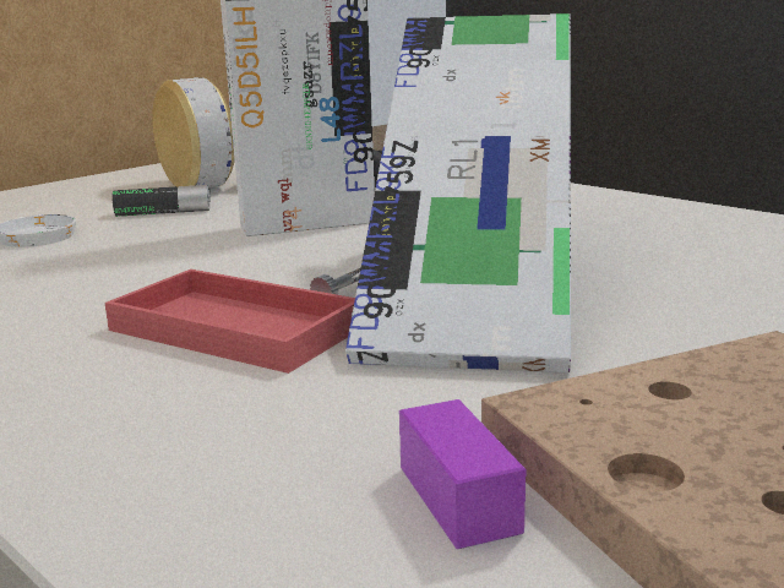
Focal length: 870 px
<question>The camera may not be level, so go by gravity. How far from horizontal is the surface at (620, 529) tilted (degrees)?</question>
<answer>90 deg</answer>
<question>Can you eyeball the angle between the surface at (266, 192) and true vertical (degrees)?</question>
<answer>0 deg</answer>
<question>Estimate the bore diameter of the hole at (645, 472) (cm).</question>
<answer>2 cm</answer>
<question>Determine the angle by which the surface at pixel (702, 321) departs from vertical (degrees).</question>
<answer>90 deg</answer>
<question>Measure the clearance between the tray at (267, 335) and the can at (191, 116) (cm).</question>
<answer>22 cm</answer>
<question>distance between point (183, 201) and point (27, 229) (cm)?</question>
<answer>10 cm</answer>
